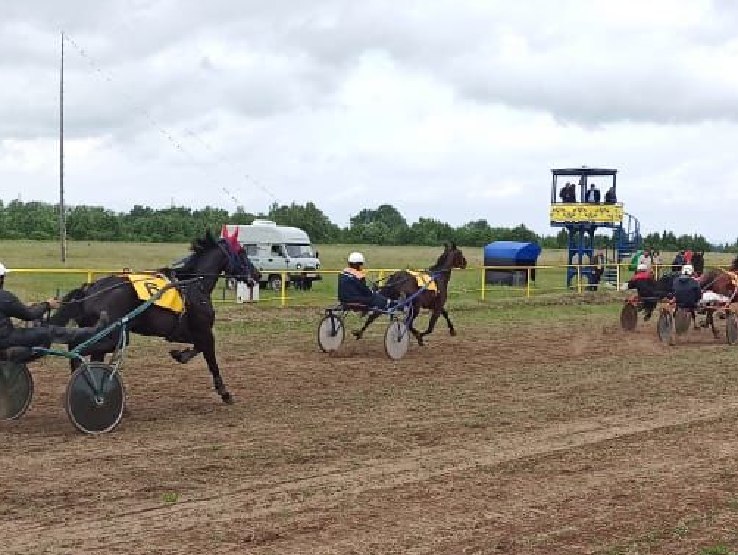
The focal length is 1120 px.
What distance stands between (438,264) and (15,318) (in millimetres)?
10372

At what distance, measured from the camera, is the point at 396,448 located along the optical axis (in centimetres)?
1012

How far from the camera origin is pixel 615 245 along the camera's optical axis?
40718 mm

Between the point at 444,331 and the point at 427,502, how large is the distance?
47.3 ft

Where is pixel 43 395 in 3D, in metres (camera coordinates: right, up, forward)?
(-3.73, -1.36, 12.75)

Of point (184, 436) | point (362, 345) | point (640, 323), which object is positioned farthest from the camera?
point (640, 323)

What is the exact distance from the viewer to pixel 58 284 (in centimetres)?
2911

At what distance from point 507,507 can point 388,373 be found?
778 cm

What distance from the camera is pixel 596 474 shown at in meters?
9.02

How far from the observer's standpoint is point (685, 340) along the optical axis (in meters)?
21.2

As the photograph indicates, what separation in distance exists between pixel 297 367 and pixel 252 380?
1.51 m

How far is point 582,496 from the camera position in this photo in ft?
27.0

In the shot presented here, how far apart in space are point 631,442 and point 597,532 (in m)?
3.43

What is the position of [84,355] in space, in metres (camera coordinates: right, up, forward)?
(-2.79, -0.77, 10.96)

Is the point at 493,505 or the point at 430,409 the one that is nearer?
the point at 493,505

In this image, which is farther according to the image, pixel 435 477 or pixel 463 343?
pixel 463 343

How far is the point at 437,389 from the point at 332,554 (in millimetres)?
7559

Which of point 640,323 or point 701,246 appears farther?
point 701,246

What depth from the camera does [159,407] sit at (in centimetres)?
1234

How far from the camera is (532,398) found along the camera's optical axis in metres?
13.4

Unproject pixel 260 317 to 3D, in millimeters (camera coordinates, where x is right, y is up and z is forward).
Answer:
(-2289, -864, 23704)

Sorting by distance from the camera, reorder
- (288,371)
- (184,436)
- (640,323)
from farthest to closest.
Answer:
(640,323) → (288,371) → (184,436)

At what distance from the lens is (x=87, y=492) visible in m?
8.17
